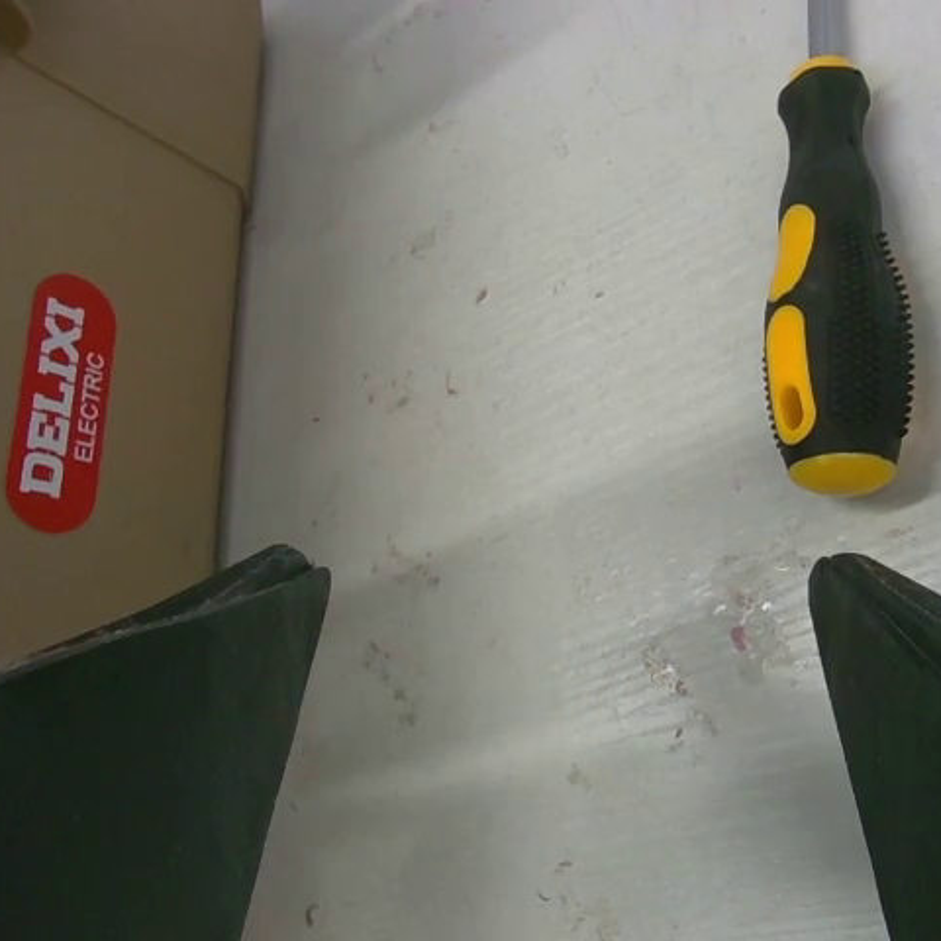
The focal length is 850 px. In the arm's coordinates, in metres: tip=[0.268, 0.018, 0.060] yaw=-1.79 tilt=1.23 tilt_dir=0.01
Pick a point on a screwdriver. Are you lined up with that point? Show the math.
Screwdriver: pixel (838, 304)
Spot straight below the gripper: (696, 609)
Error right in the image: about 0.045 m
Error up in the image: about 0.053 m
Image right, in the arm's axes = (cos(yaw), sin(yaw)) = (cos(-1.79), sin(-1.79)) = (-0.217, -0.976)
Image up, in the arm's axes = (-sin(yaw), cos(yaw)) = (0.976, -0.217)
Move = error right * image right + error up * image up = 0.045 * (-0.217, -0.976) + 0.053 * (0.976, -0.217) = (0.042, -0.055) m
Target = tip + move = (0.268, 0.018) + (0.042, -0.055) = (0.310, -0.037) m
Length of the move = sqrt(0.042^2 + (-0.055)^2) = 0.069 m
Lined up (within 0.02 m)? 0.069 >= 0.02, so no
